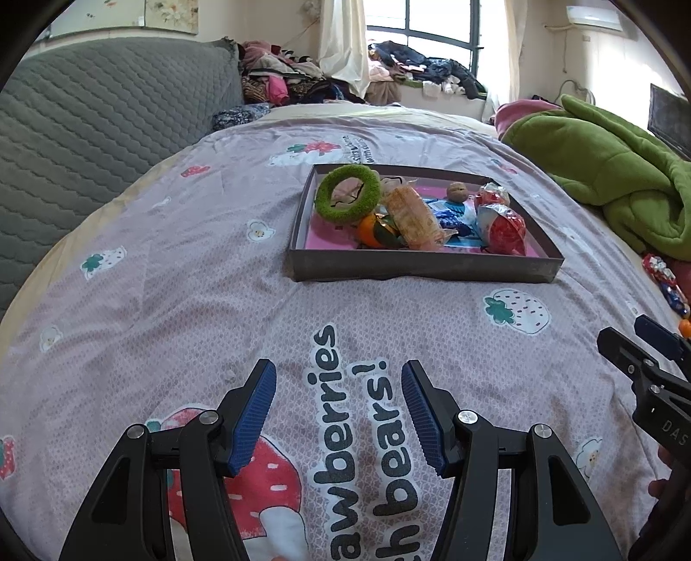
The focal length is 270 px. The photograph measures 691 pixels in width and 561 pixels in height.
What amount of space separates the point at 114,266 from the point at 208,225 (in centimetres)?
14.2

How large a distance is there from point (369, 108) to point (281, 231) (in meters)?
1.27

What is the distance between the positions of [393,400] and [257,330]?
4.35 inches

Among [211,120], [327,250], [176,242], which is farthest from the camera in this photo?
[211,120]

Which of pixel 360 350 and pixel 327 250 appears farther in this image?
pixel 327 250

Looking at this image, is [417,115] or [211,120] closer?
[211,120]

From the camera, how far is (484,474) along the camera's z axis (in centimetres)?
5.0

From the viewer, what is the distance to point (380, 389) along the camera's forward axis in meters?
0.16

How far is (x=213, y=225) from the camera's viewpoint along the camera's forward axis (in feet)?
0.98

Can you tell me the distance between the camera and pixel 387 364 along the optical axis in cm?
17.6

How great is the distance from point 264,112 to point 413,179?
1.18 m

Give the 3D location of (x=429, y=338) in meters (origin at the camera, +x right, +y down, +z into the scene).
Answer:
(0.066, 0.031, 0.189)

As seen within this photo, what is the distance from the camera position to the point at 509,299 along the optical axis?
217mm

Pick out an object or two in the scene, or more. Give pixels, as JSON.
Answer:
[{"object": "green ring", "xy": [348, 194]}]

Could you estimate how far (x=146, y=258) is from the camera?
0.26 meters

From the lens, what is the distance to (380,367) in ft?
0.57

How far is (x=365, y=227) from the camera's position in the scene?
0.26 m

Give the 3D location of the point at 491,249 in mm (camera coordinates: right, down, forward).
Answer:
(172, -53, 269)
